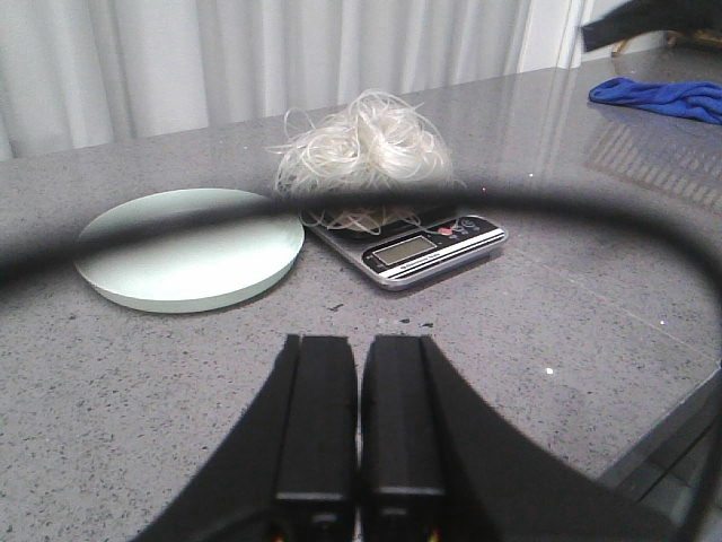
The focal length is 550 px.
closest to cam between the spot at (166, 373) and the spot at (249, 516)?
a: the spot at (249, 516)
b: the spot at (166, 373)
a: the spot at (249, 516)
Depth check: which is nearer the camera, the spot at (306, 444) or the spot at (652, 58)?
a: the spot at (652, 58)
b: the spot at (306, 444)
b: the spot at (306, 444)
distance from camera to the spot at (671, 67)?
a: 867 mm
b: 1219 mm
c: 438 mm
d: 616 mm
b: 1219 mm
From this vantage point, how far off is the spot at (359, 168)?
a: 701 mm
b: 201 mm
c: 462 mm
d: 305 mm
c: 462 mm
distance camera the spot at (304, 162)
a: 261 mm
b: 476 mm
b: 476 mm
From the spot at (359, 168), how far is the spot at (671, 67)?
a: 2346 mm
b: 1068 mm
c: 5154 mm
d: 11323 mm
b: 1068 mm
